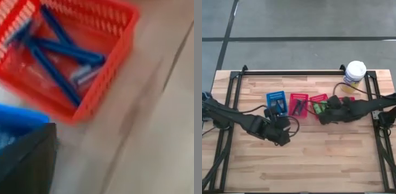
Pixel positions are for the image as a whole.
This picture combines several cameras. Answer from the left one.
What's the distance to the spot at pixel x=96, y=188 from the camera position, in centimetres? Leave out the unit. 26.2
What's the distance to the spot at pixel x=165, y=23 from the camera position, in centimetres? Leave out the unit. 29.2
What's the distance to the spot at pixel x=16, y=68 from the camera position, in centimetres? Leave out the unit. 32.1
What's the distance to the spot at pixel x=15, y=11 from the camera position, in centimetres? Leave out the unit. 31.7
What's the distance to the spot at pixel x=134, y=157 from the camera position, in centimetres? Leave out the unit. 26.1
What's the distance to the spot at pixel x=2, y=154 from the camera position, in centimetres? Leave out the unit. 8.1
